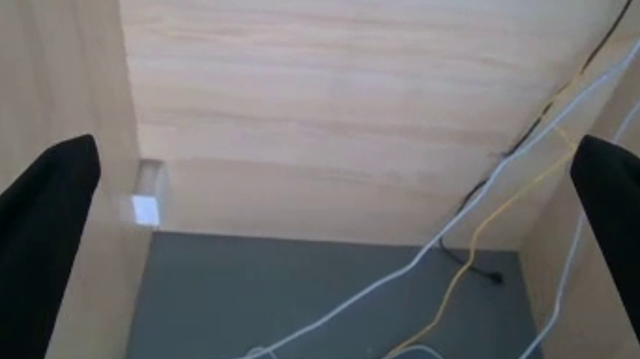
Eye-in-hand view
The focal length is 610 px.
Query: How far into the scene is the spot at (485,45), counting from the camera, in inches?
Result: roughly 36 in
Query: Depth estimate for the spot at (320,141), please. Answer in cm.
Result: roughly 103 cm
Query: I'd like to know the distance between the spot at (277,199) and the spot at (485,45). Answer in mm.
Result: roughly 444 mm
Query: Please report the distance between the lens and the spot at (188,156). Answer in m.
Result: roughly 1.04 m
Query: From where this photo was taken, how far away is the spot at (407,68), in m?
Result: roughly 0.93 m
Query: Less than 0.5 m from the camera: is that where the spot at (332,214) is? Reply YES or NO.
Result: NO
